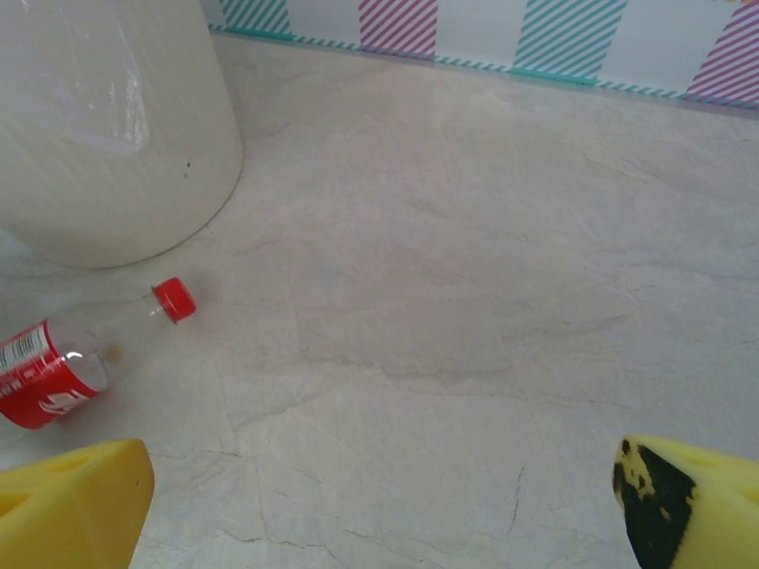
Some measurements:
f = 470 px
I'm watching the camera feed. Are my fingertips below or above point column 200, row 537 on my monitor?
above
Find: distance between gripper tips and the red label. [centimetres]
29.2
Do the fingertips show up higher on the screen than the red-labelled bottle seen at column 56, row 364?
no
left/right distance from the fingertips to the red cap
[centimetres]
left: 15.4
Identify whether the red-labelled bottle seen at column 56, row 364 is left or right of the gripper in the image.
left
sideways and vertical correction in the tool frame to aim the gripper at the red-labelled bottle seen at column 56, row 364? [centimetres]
left: 20.3 and down: 10.1
